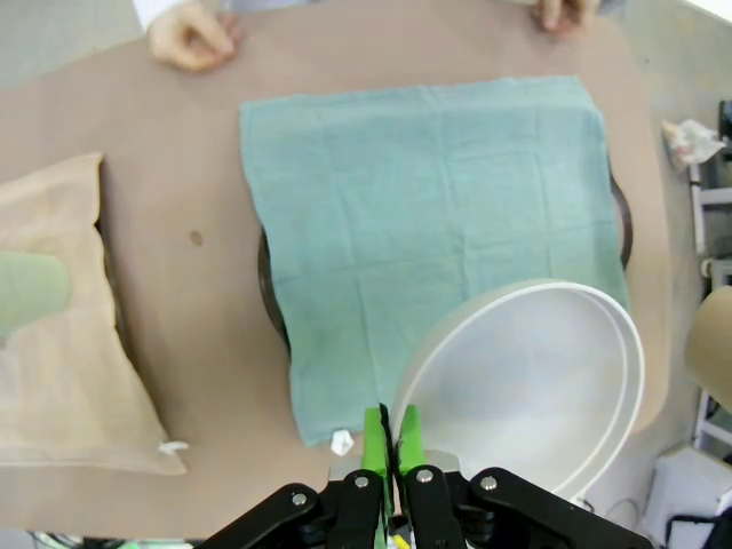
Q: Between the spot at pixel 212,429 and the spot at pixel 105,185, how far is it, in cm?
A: 28 cm
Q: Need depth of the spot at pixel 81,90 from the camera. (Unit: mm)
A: 338 mm
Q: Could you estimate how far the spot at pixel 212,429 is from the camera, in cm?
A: 41 cm
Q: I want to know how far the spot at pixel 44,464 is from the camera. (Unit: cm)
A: 36 cm
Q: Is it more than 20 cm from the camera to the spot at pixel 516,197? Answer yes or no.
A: yes
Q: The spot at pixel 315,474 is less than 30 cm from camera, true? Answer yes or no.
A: no
